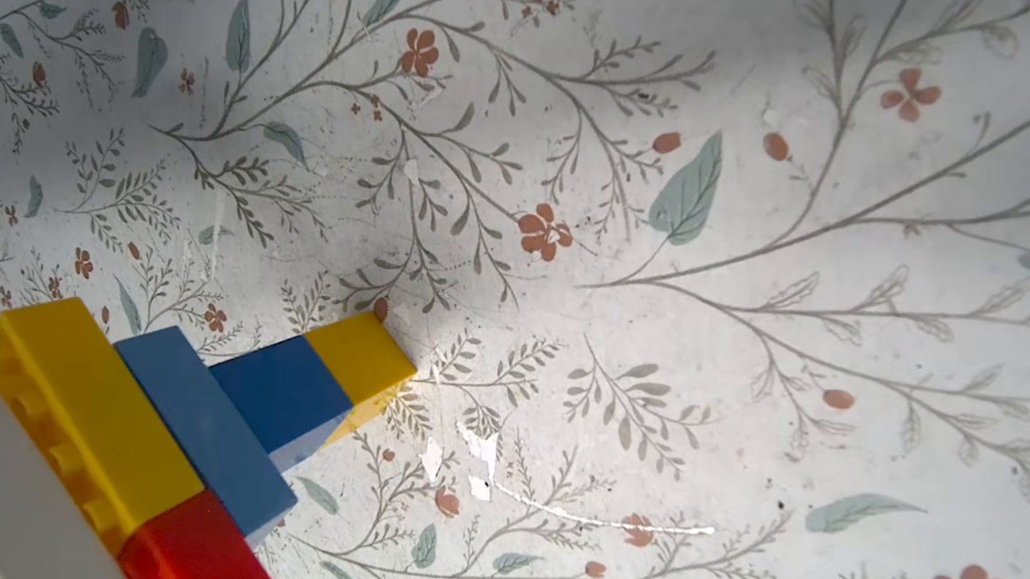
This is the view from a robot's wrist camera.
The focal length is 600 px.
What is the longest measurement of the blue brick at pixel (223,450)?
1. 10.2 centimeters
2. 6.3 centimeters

2

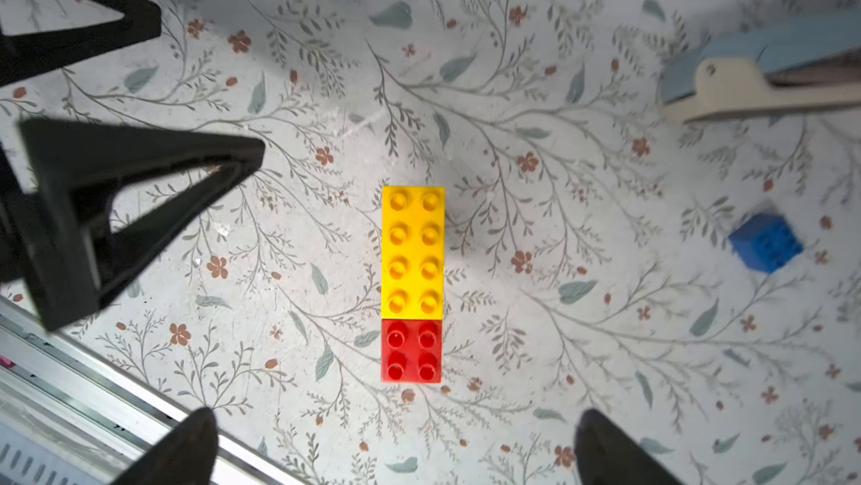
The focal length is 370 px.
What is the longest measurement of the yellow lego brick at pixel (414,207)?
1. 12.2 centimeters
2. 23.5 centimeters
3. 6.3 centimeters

3

